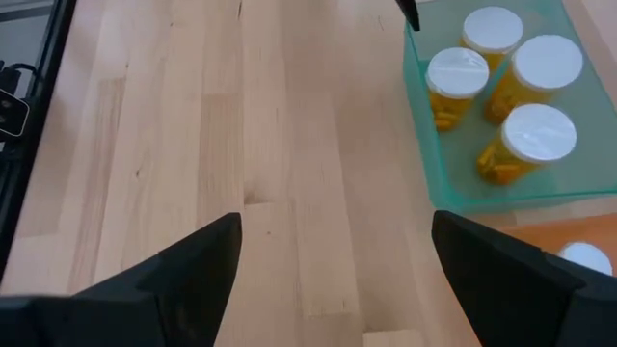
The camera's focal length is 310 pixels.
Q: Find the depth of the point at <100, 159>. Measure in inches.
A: 12.7 inches
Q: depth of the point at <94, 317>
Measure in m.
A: 0.046 meters
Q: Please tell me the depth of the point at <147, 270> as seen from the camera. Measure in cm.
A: 6.5 centimeters
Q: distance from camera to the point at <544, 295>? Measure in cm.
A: 6.3 centimeters
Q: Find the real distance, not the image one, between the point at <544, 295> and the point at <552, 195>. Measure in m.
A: 0.251 meters
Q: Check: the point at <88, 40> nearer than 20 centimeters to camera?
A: Nope
